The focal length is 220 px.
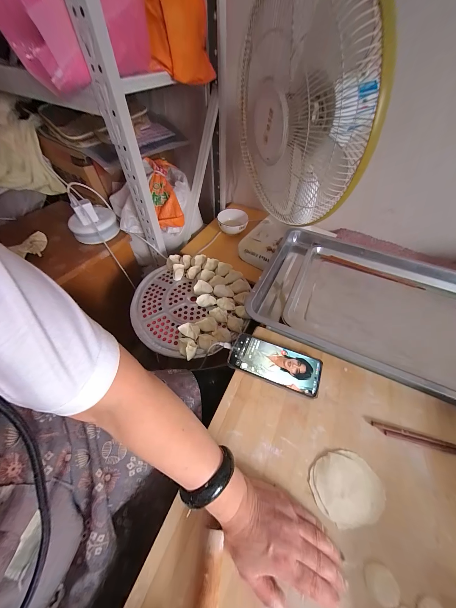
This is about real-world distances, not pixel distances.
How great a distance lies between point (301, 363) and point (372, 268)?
0.393m

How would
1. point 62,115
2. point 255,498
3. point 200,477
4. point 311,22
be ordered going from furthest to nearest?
point 62,115, point 311,22, point 255,498, point 200,477

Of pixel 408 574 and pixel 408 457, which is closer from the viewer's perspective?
pixel 408 574

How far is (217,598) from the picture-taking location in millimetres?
236

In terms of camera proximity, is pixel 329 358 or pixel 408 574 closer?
pixel 408 574

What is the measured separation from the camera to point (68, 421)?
0.308 m

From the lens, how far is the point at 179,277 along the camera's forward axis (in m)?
0.617

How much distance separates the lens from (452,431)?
13.72 inches

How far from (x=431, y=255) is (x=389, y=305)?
0.424 meters

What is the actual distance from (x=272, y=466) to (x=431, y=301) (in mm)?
543

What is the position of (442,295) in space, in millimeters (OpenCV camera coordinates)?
(545, -22, 549)

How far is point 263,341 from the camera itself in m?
0.432

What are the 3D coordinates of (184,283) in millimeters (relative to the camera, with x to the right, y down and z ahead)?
(-124, -60, 616)

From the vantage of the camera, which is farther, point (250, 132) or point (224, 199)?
point (224, 199)

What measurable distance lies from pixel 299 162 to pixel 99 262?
0.646 m

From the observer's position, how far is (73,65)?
1.287 ft

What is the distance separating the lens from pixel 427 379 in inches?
15.60

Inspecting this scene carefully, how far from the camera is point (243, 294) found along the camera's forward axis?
568mm

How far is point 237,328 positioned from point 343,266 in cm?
36.4

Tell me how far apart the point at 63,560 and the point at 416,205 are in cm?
107.8

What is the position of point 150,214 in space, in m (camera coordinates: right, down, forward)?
(-0.218, -0.251, 0.606)

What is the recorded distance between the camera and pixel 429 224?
69.9cm

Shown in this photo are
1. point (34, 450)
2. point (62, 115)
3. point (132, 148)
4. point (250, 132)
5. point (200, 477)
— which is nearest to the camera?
point (34, 450)
